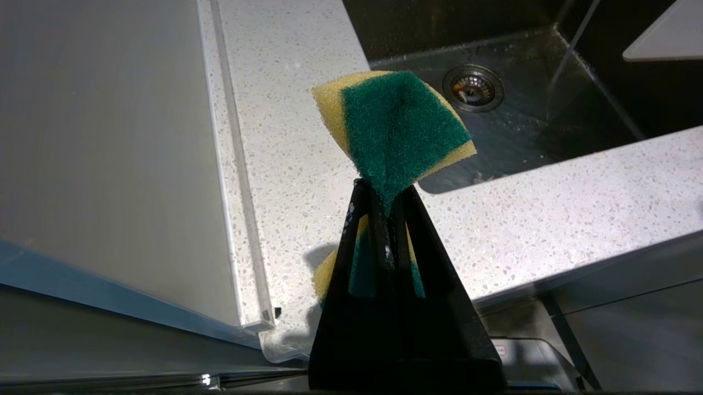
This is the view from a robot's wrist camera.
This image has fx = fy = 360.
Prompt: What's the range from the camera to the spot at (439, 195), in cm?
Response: around 33.1 cm

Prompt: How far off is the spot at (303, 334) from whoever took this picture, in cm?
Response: around 28.1 cm

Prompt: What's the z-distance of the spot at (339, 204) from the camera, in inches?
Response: around 13.0 in

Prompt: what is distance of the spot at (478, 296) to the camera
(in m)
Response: around 0.291 m

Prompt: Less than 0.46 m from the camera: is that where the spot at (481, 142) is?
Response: no

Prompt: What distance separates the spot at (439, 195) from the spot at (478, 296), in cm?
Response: around 9.5 cm

